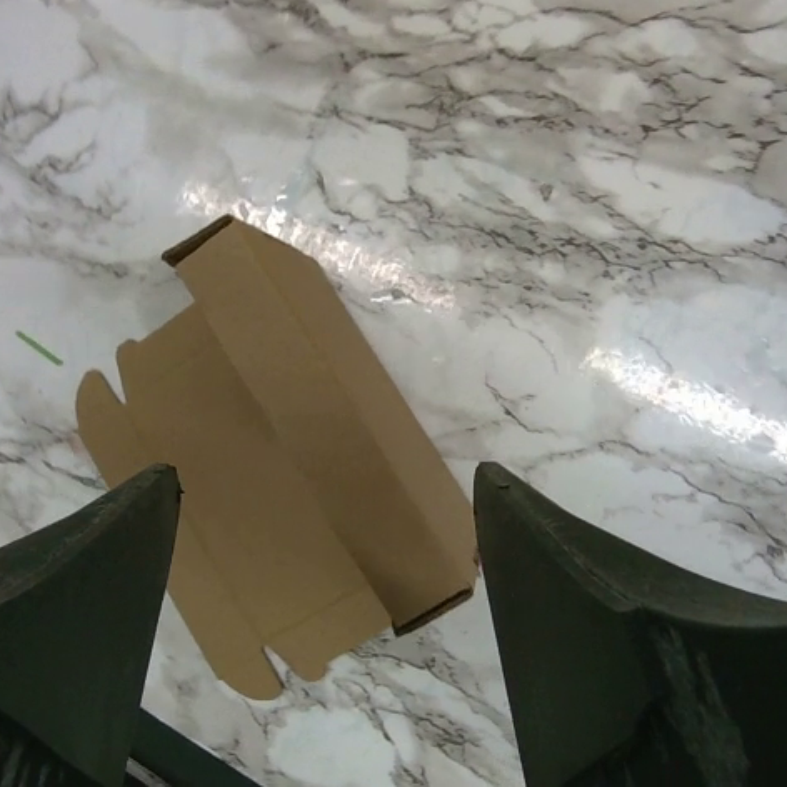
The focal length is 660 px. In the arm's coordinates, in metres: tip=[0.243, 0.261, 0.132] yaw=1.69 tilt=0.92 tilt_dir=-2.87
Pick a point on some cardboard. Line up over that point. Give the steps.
Cardboard: pixel (324, 569)
Spot straight below the gripper: (353, 464)
Gap right in the image ≈ -0.030 m
Gap up in the image ≈ -0.050 m
Image right, in the arm's axes = (cos(yaw), sin(yaw)) = (cos(1.69), sin(1.69)) = (-0.119, 0.993)
Image up, in the arm's axes = (-sin(yaw), cos(yaw)) = (-0.993, -0.119)
Move = gap right * image right + gap up * image up = -0.030 * (-0.119, 0.993) + (-0.050) * (-0.993, -0.119) = (0.053, -0.024) m
New position = tip + move = (0.243, 0.261) + (0.053, -0.024) = (0.296, 0.237) m
Length of the move = sqrt(0.053^2 + (-0.024)^2) = 0.058 m
Lined up before the move (within 0.02 m)? 0.058 >= 0.02, so no
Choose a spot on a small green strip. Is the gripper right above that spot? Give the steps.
Small green strip: pixel (20, 335)
Spot straight below the gripper: (353, 464)
Gap right in the image ≈ -0.175 m
Gap up in the image ≈ 0.052 m
Image right, in the arm's axes = (cos(yaw), sin(yaw)) = (cos(1.69), sin(1.69)) = (-0.119, 0.993)
Image up, in the arm's axes = (-sin(yaw), cos(yaw)) = (-0.993, -0.119)
Move = gap right * image right + gap up * image up = -0.175 * (-0.119, 0.993) + 0.052 * (-0.993, -0.119) = (-0.031, -0.180) m
New position = tip + move = (0.243, 0.261) + (-0.031, -0.180) = (0.212, 0.081) m
Length of the move = sqrt((-0.031)^2 + (-0.180)^2) = 0.183 m
Lined up (within 0.02 m)? 0.183 >= 0.02, so no
